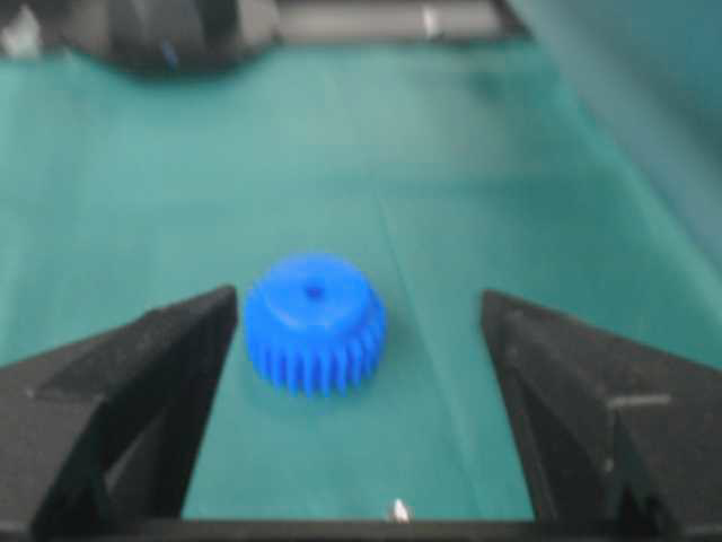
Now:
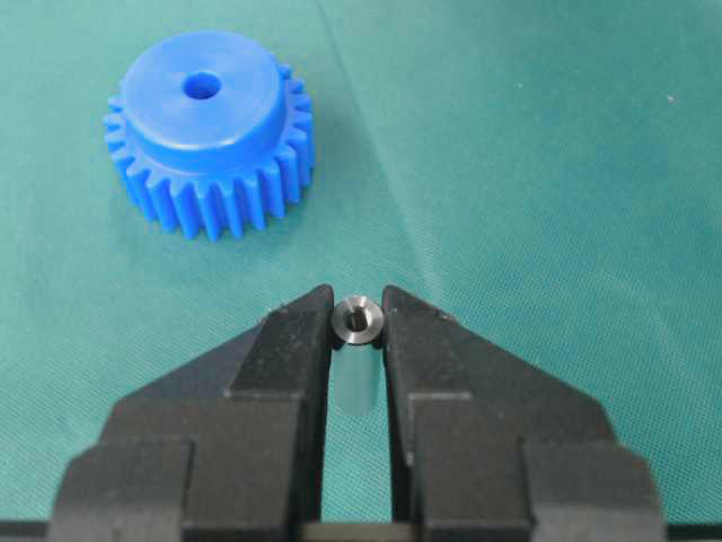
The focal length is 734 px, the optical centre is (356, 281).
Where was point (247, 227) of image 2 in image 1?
[333, 389]
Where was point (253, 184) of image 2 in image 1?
[342, 358]
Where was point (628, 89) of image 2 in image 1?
[610, 318]
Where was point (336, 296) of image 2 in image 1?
[394, 442]
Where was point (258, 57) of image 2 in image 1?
[353, 274]
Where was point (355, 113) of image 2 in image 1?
[412, 318]
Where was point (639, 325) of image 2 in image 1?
hidden
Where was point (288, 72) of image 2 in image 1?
[370, 286]
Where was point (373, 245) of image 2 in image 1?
[422, 410]
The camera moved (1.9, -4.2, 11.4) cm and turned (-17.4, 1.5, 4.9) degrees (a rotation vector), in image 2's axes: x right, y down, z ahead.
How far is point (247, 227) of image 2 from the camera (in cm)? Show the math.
Match in image 1: (333, 389)
Lens distortion: small
With the camera's turn undone = (333, 389) rotated by (17.4, -1.5, -4.9) degrees = (313, 167)
Parallax in x = 313 - 247 = 66 px
Pixels from centre = 313 - 356 = -43 px
Depth = (focal length * move right - pixels from centre * move ahead) / parallax = (734 * 1.9 - (-43) * 11.4) / 66 = (1394.6 - (-490.2)) / 66 = 1884.8 / 66 = 28.6 cm
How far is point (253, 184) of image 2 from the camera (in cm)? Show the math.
Match in image 1: (342, 358)
Lens distortion: small
With the camera's turn undone = (342, 358) rotated by (17.4, -1.5, -4.9) degrees = (319, 135)
Parallax in x = 319 - 253 = 66 px
Pixels from centre = 319 - 356 = -37 px
Depth = (focal length * move right - pixels from centre * move ahead) / parallax = (734 * 1.9 - (-37) * 11.4) / 66 = (1394.6 - (-421.8)) / 66 = 1816.4 / 66 = 27.5 cm
